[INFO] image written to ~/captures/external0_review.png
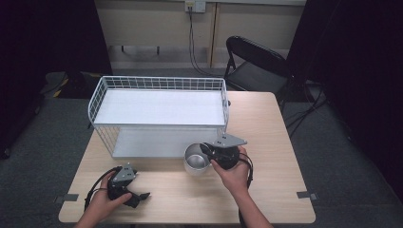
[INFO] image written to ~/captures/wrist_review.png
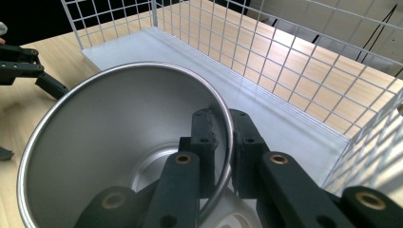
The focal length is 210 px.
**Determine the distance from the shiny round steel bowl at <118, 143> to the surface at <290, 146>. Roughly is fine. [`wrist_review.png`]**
It comes to 0.18 m.

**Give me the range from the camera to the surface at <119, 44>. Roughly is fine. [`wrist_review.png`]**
Maybe 0.37 m.

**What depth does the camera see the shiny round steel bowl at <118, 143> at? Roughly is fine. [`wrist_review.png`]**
Roughly 0.16 m from the viewpoint.

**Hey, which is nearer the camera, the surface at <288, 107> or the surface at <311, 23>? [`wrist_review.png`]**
Looks like the surface at <288, 107>.

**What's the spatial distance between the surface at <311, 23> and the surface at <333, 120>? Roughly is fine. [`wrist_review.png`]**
roughly 1.77 m

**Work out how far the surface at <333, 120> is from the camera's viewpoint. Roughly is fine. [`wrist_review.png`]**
Around 0.27 m.

